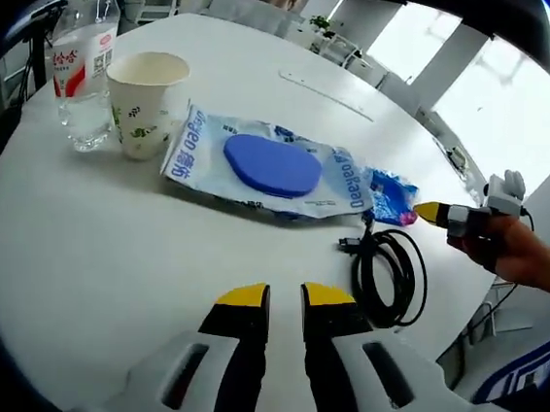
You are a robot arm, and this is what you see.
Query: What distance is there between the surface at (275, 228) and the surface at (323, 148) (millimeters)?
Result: About 133 millimeters.
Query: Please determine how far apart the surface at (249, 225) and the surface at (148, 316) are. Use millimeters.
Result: It comes to 109 millimeters.
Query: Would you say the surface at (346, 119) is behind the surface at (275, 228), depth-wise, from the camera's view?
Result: yes
